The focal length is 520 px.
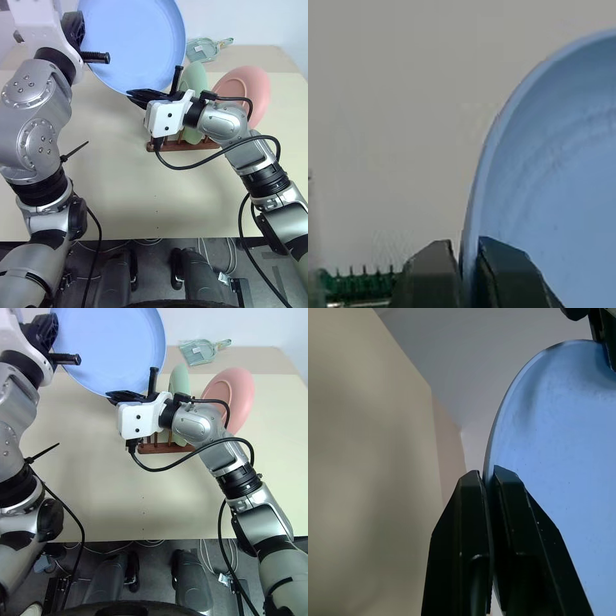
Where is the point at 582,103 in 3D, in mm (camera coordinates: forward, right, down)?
(153, 34, -14)

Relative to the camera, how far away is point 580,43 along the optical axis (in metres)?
0.149

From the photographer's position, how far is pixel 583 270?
132 mm

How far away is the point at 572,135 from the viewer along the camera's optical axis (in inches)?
5.90

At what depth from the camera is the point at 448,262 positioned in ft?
0.268

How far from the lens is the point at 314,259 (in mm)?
643

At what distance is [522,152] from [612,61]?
0.044 meters

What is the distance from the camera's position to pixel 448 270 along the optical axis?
79 mm

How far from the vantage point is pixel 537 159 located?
0.456 feet

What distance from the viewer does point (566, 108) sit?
14.8 centimetres

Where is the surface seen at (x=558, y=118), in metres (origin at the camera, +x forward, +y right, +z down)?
(0.146, 0.026, -0.009)

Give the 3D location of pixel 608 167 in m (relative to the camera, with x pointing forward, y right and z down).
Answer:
(0.154, 0.042, 0.004)

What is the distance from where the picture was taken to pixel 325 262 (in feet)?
2.146
